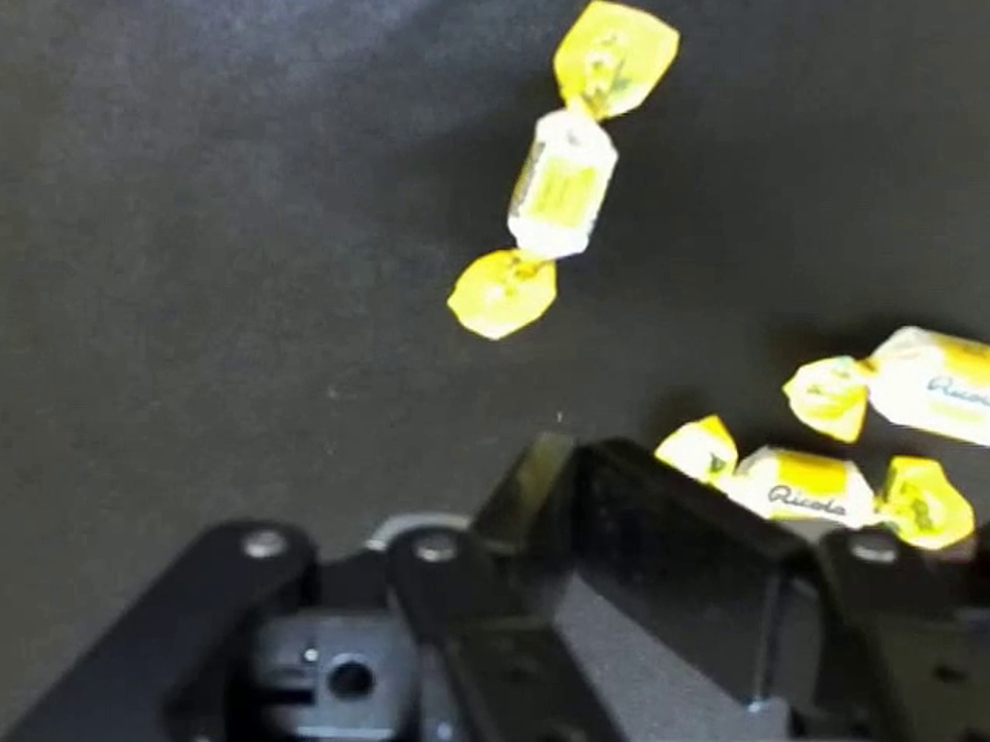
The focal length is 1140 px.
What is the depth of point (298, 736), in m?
0.100
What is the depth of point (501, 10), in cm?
19.9
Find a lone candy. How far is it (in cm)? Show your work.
Position in the image: (565, 183)
Opposite edges: (485, 335), (635, 10)
Apparent size = sqrt((635 - 485)^2 + (335 - 10)^2) = 358 px
Actual size ≈ 6.3 cm
Depth = focal length * actual size / apparent size = 1140 * 6.3 / 358 = 20.1 cm
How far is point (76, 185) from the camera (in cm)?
21.9
